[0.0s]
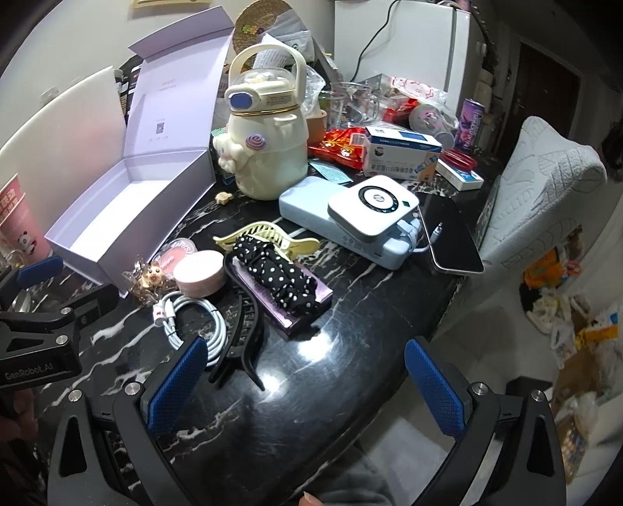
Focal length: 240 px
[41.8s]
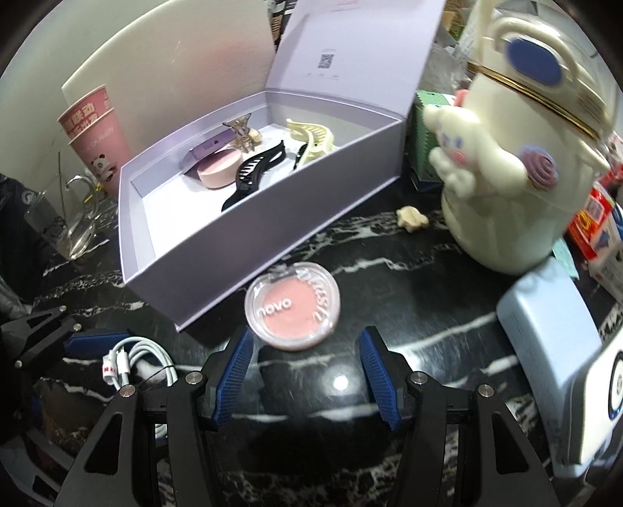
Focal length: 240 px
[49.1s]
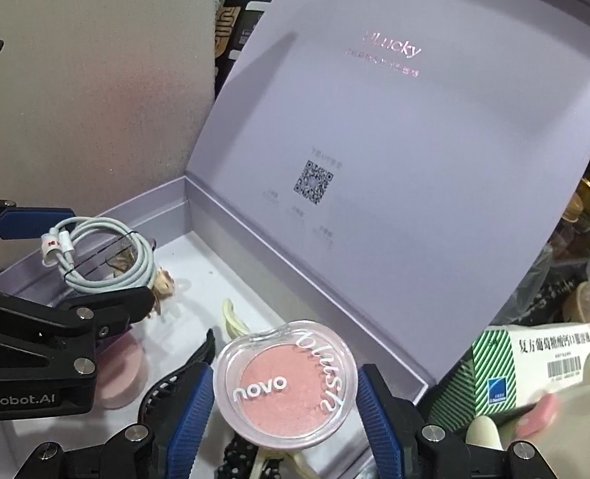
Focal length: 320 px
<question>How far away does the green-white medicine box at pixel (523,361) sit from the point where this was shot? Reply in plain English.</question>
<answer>The green-white medicine box at pixel (523,361) sits about 121 mm away.</answer>
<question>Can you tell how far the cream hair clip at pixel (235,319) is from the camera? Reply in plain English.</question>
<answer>The cream hair clip at pixel (235,319) sits about 177 mm away.</answer>
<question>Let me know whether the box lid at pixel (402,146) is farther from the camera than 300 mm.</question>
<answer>no</answer>
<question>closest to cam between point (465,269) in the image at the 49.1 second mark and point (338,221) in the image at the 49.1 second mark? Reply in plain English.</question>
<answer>Point (465,269) in the image at the 49.1 second mark.</answer>
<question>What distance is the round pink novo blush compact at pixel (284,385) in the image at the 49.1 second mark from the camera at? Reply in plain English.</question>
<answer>It's roughly 111 mm from the lens.</answer>
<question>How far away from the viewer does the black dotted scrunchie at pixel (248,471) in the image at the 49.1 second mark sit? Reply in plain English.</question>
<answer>Depth: 122 mm.</answer>
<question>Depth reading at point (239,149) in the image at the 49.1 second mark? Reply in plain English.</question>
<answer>Approximately 204 mm.</answer>
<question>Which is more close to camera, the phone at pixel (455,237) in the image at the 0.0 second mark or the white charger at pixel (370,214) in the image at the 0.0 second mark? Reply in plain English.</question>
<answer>The white charger, I think.</answer>
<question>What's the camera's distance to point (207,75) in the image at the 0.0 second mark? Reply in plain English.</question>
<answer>I'd say 255 mm.</answer>
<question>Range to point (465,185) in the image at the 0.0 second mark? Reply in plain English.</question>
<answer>It's about 330 mm away.</answer>
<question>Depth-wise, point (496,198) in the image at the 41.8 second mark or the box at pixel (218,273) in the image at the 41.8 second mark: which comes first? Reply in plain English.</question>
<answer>Point (496,198) in the image at the 41.8 second mark is nearer the lens.</answer>
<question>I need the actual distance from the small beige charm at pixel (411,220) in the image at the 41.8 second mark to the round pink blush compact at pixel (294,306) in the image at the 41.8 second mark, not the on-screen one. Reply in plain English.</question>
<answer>Approximately 101 mm.</answer>
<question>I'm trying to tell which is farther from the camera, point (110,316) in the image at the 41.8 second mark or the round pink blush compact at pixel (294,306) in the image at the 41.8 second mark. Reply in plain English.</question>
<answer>Point (110,316) in the image at the 41.8 second mark.</answer>
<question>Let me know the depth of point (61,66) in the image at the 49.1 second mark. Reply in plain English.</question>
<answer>145 mm, roughly.</answer>
